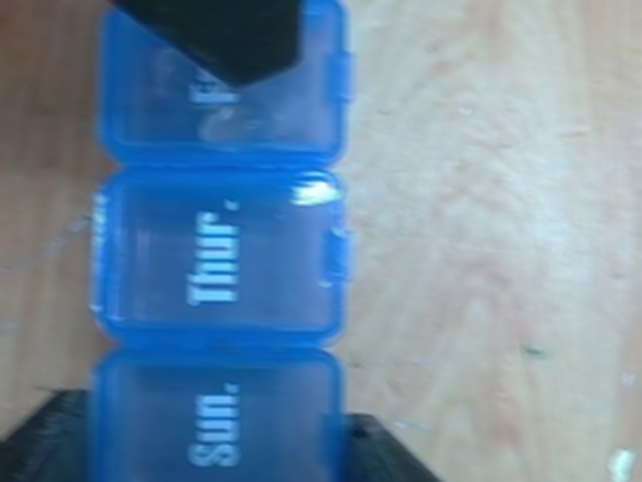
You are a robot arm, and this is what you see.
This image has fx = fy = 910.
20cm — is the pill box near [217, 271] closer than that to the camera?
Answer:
yes
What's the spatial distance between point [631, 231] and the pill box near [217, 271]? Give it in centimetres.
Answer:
Best guess: 8cm.
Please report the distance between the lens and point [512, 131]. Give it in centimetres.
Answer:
17cm, roughly.
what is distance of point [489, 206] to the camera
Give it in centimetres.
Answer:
17cm.
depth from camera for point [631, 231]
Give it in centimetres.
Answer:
The camera is 17cm from point [631, 231].
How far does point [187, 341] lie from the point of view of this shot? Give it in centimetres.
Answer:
14cm.
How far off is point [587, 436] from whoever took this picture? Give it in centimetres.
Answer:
17cm or so.
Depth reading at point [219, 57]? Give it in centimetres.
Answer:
Roughly 13cm.
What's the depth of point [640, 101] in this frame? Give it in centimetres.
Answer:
Point [640, 101] sits about 18cm away.
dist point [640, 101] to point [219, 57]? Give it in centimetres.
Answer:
That's roughly 9cm.
